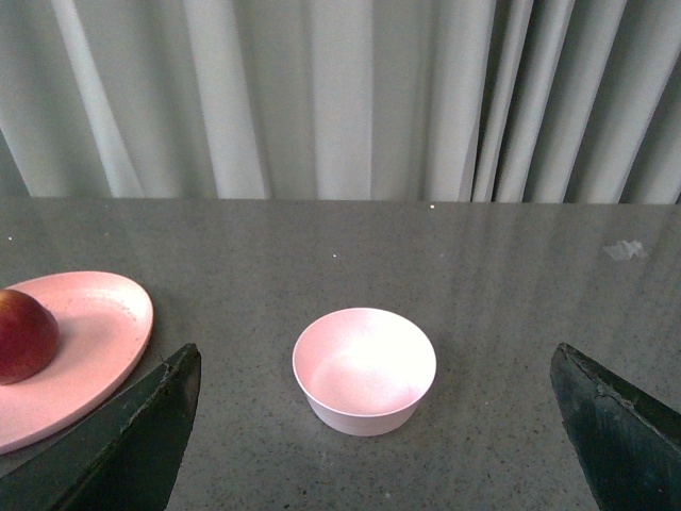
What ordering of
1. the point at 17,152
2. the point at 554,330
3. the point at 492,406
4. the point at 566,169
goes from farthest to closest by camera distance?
the point at 17,152 > the point at 566,169 > the point at 554,330 > the point at 492,406

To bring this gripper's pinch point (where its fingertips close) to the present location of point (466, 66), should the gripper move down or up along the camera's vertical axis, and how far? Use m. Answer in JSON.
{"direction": "up", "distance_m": 0.285}

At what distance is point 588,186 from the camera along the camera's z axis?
69.1 cm

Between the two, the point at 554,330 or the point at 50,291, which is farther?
the point at 50,291

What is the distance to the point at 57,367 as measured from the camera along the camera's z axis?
1.324ft

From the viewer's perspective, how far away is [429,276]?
1.775 ft

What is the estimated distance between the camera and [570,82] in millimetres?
584

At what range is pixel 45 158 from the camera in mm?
722

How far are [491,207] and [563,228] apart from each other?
117 millimetres

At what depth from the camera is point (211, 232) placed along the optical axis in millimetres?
635

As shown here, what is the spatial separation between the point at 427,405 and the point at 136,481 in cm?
33.4

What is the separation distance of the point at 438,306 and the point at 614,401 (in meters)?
0.417

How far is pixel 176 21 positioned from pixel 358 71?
10.63 inches

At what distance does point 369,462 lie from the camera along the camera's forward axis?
1.081 feet

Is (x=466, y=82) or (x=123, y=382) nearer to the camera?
(x=123, y=382)

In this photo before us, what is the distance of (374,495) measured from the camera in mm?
308

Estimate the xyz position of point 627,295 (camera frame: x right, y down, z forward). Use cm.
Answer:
(34.6, 4.2, 50.7)

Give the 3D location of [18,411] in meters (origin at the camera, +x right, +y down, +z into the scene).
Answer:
(-0.278, 0.130, 0.361)

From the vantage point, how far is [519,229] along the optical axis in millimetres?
648

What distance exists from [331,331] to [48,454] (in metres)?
0.350

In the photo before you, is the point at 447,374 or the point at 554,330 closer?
the point at 447,374

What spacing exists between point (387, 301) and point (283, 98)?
36.5 cm

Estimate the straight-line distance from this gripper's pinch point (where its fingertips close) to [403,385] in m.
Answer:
0.310

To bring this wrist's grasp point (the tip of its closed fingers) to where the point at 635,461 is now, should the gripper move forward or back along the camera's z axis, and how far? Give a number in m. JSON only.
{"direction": "back", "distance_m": 0.026}

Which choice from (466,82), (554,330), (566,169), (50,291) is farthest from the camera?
(566,169)

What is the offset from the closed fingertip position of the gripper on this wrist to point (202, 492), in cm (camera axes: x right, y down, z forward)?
(-10.9, 14.8, 20.8)

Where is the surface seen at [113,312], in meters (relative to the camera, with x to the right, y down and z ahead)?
(-0.255, 0.059, 0.473)
